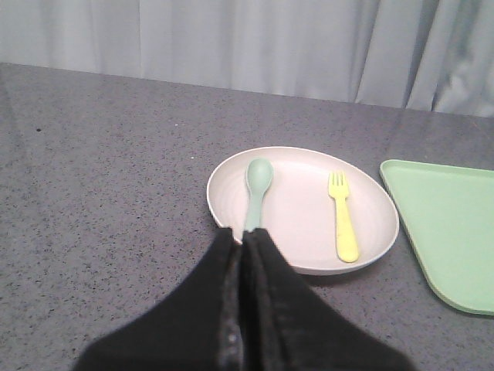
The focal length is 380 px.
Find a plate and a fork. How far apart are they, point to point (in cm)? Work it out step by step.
Plate: at (297, 206), depth ≈ 47.2 cm
Fork: at (347, 249), depth ≈ 40.5 cm
Offset across the image ≈ 5.9 cm
Depth offset = 47.2 − 40.5 = 6.7 cm
Total distance = √(offset across the image² + depth offset²) = √(5.9² + 6.7²) = 8.9 cm
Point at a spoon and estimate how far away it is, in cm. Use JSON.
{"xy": [259, 170], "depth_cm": 49.7}
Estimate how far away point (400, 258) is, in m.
0.420
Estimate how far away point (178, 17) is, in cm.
70.1
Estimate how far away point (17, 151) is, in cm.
51.7
